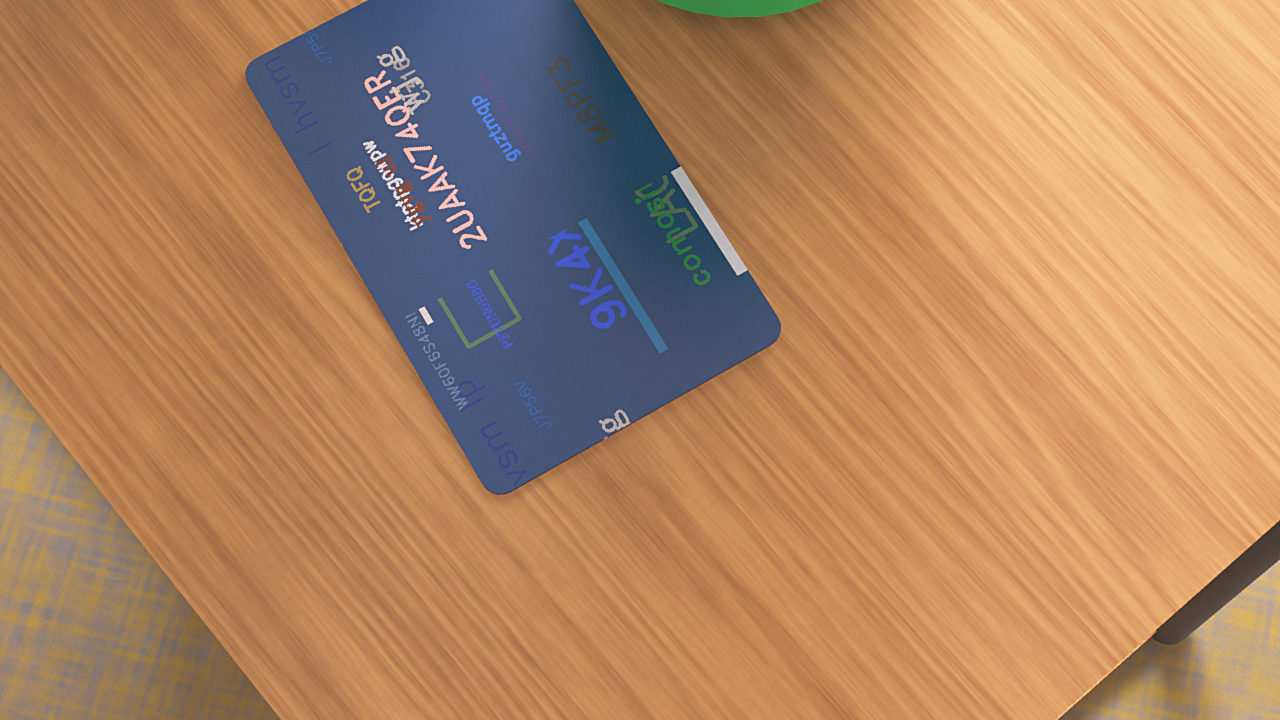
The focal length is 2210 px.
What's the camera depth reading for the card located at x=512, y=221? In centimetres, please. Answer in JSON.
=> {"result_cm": 35.8}
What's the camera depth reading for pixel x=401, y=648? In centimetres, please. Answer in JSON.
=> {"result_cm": 33.7}
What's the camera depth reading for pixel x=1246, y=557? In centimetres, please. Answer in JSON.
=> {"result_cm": 54.1}
